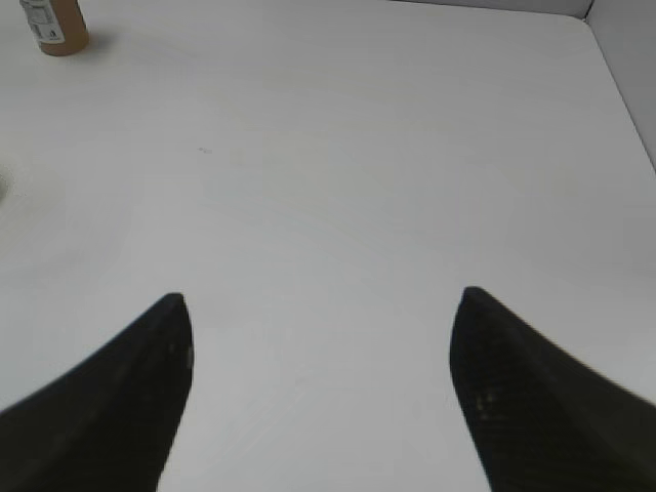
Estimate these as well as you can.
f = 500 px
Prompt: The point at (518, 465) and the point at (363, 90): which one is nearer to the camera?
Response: The point at (518, 465)

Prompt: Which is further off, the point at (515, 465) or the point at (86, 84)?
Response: The point at (86, 84)

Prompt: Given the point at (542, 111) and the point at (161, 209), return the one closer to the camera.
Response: The point at (161, 209)

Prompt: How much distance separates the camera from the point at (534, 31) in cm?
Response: 58.7 cm

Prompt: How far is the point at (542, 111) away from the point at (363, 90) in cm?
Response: 17.8 cm

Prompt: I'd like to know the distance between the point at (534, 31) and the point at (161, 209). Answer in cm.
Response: 46.6 cm

